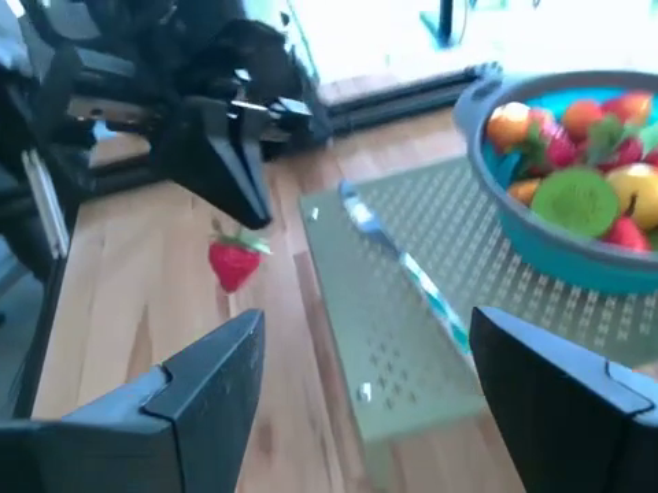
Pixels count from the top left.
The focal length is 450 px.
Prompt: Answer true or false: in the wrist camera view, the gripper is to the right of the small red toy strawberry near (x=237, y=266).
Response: true

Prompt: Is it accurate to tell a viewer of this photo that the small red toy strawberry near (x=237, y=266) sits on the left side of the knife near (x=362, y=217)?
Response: yes

